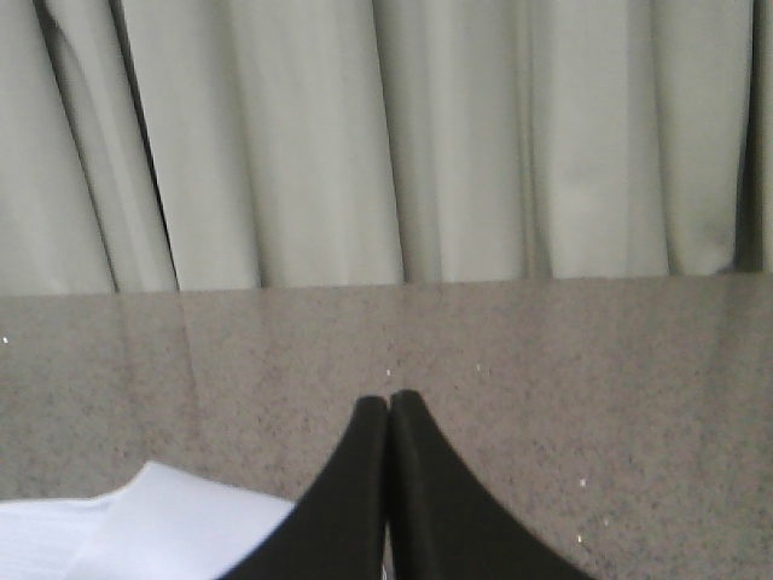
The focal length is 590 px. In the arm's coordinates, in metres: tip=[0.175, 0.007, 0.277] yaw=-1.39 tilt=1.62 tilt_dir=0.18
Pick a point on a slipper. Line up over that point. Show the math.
Slipper: at (145, 527)
Spot straight below the gripper: below the image
Offset right in the image ~ -0.112 m
Offset up in the image ~ 0.110 m
Image right, in the arm's axes = (cos(yaw), sin(yaw)) = (cos(-1.39), sin(-1.39)) = (0.180, -0.984)
Image up, in the arm's axes = (-sin(yaw), cos(yaw)) = (0.984, 0.180)
Move = offset right * image right + offset up * image up = -0.112 * (0.180, -0.984) + 0.110 * (0.984, 0.180) = (0.088, 0.130) m
Goal = tip + move = (0.175, 0.007) + (0.088, 0.130) = (0.263, 0.137) m
Length of the move = sqrt(0.088**2 + 0.130**2) = 0.157 m
Lined up to begin with (within 0.02 m)? 0.157 >= 0.02, so no
